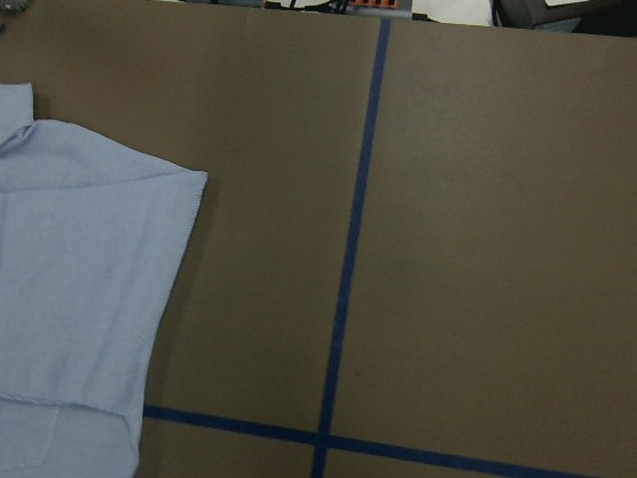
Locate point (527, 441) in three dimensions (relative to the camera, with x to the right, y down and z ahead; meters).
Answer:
(0.166, 0.161, 0.430)

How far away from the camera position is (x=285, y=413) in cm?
44.3

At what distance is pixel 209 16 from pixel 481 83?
28.0cm

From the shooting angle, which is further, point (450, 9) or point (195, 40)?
point (450, 9)

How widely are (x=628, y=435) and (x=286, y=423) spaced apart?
271mm

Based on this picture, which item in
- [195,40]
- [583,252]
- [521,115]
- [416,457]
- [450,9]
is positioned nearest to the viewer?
[416,457]

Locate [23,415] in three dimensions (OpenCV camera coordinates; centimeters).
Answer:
(-25.1, 15.0, 44.8)

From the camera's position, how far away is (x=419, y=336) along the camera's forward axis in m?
0.45

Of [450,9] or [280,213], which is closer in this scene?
[280,213]

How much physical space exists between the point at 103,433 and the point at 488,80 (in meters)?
0.47

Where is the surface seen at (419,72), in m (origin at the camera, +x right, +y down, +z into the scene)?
(0.097, -0.160, 0.508)

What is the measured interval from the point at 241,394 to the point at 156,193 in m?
0.20

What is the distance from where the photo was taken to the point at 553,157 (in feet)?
1.58

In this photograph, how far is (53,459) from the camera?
43.9 cm

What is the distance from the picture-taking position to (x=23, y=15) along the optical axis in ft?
1.77

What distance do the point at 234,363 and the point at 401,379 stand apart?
0.464 ft

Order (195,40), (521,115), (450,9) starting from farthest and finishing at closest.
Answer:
(450,9) > (195,40) > (521,115)

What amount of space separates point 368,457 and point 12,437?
0.30 m

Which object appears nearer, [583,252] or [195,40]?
[583,252]

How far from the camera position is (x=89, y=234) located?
19.10 inches

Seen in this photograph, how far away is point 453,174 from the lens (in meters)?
0.48

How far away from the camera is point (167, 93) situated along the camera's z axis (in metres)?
0.52

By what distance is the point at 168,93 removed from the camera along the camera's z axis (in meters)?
0.52
